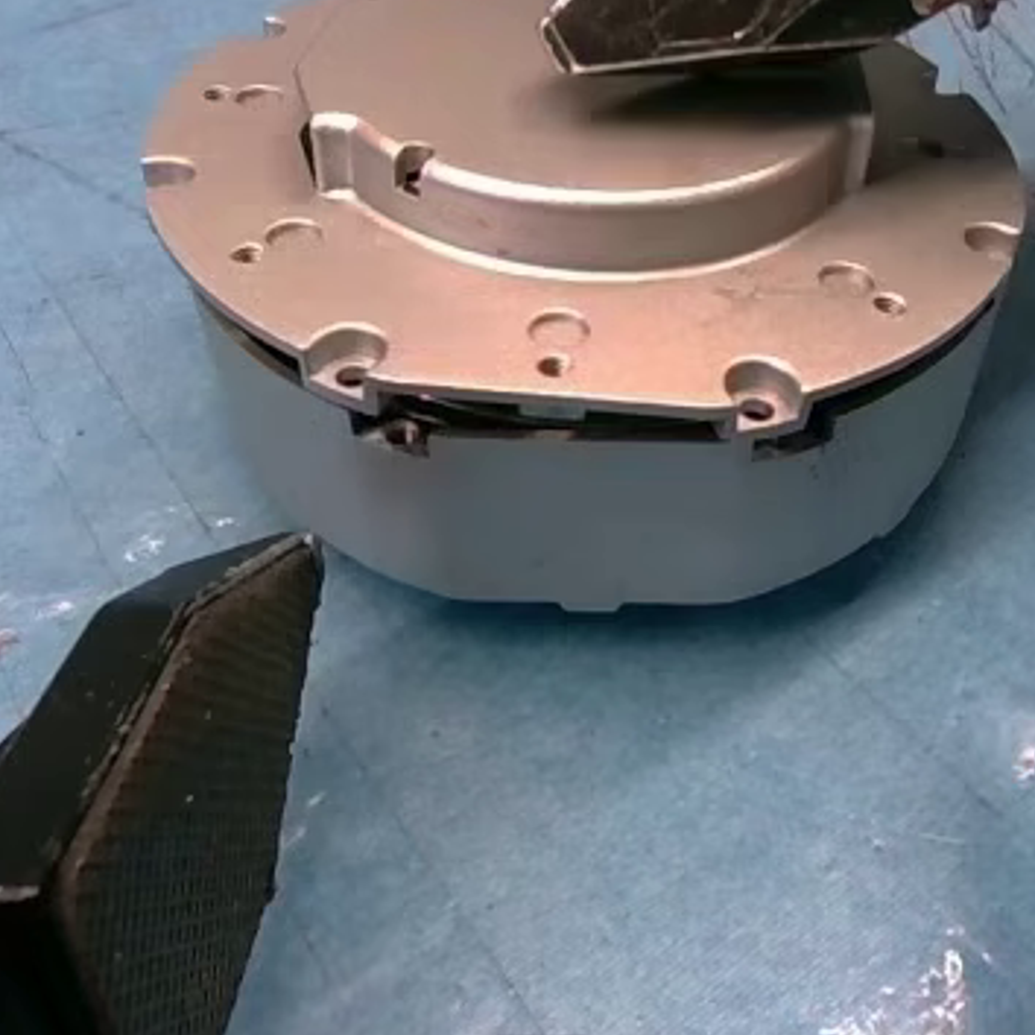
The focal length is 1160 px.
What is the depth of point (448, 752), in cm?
11.6
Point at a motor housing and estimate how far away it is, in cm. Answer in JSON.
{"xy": [621, 483], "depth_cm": 10.5}
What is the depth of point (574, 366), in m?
0.103
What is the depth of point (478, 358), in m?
0.103
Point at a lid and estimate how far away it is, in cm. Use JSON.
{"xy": [533, 188], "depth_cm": 11.1}
